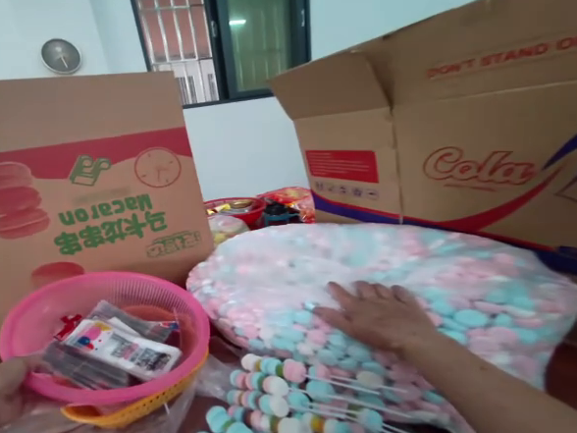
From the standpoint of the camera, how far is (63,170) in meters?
0.45

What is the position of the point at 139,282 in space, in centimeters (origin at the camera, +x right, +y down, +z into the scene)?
(-26.0, 16.0, 51.6)

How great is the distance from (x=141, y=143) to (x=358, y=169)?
0.49m

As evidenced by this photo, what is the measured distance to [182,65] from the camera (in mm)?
2090

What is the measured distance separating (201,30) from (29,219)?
7.619 feet

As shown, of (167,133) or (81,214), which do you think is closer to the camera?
(81,214)

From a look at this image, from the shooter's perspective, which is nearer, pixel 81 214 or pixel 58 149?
pixel 58 149

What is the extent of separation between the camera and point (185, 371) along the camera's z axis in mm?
357

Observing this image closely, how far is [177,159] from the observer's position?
0.61m

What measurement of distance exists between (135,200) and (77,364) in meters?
0.39

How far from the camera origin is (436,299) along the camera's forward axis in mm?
506

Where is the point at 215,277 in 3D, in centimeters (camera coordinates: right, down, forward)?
(-13.1, 15.3, 58.4)

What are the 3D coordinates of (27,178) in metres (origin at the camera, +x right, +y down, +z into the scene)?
(-0.413, -0.088, 0.408)

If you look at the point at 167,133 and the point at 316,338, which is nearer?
the point at 316,338

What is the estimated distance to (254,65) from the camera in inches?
89.82

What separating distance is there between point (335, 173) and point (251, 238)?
0.996 feet

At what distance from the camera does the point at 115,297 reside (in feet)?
1.70

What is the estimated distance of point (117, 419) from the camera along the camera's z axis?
0.33 meters

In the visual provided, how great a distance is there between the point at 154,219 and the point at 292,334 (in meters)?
0.38

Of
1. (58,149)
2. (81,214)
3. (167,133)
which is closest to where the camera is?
(58,149)

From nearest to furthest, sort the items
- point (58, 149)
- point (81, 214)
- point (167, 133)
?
point (58, 149)
point (81, 214)
point (167, 133)

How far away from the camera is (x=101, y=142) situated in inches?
19.44

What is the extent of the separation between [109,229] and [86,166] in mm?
167
